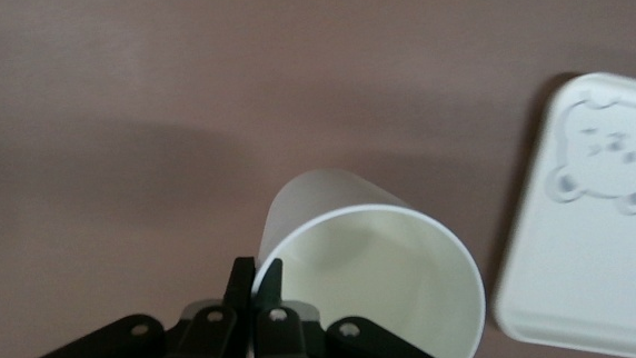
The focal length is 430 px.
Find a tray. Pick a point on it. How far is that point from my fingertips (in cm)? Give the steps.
Where the fingertips would meet: at (256, 297), depth ≈ 16.4 cm
Tray: at (575, 219), depth ≈ 34.6 cm
Forward = object depth - fingertip depth = 34.6 - 16.4 = 18.2 cm
Right of the fingertips ≈ 24.7 cm
Down from the fingertips ≈ 0.6 cm
Total distance = √(forward² + right² + down²) = √(18.2² + 24.7² + 0.6²) = 30.7 cm
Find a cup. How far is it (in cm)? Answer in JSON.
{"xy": [375, 264], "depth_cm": 21.3}
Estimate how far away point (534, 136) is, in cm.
33.7
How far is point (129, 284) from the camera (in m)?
0.330
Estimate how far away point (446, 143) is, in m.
0.333
